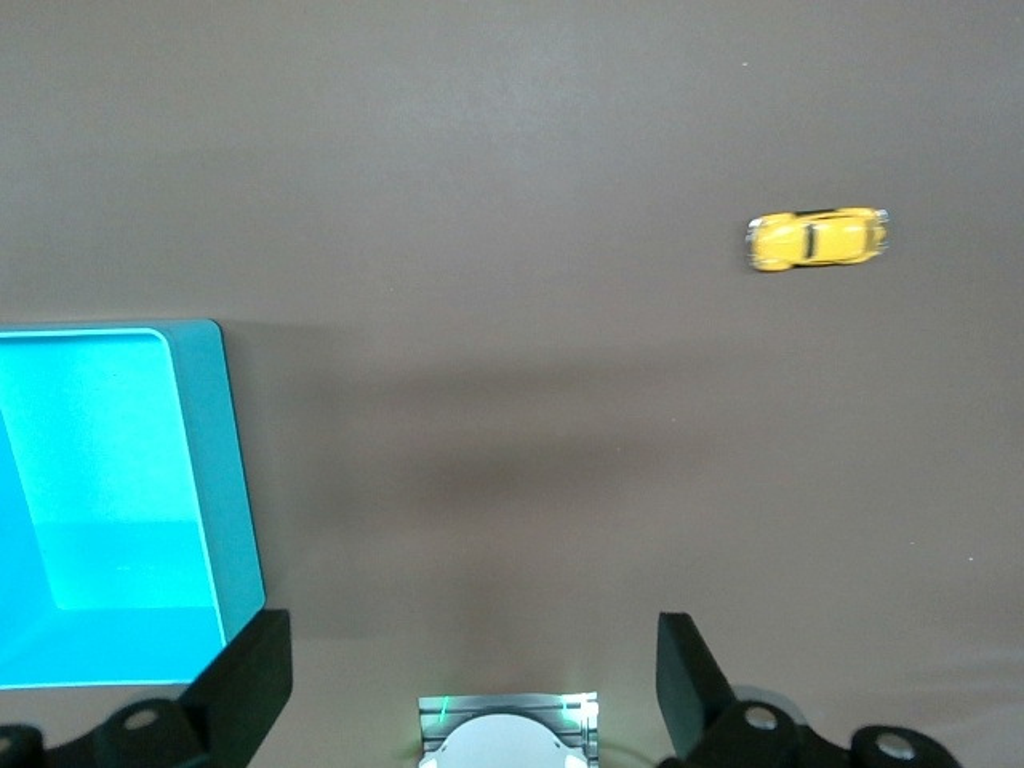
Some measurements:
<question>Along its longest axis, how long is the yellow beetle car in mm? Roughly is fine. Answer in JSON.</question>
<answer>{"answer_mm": 120}</answer>
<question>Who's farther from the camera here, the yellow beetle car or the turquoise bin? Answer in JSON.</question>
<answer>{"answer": "turquoise bin"}</answer>
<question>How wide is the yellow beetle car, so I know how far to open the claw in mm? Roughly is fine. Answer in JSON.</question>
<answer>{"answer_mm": 45}</answer>
